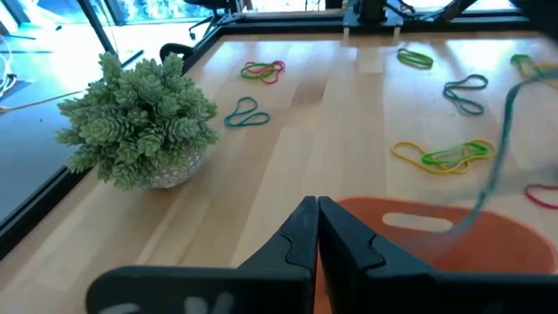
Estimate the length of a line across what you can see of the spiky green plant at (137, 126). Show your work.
Real size ≈ 12.3 cm
Opposite edges: (136, 187), (139, 62)
Apparent size = sqrt((139 - 136)^2 + (187 - 62)^2) = 125 px
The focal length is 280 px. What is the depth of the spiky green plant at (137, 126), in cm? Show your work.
Depth = focal length * real size / apparent size = 280 * 12.3 / 125 = 27.6 cm
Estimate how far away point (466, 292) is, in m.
0.034
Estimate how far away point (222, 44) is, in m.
0.665
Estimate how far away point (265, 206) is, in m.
0.308
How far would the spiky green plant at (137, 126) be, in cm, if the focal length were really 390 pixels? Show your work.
Depth = focal length * real size / apparent size = 390 * 12.3 / 125 = 38.4 cm
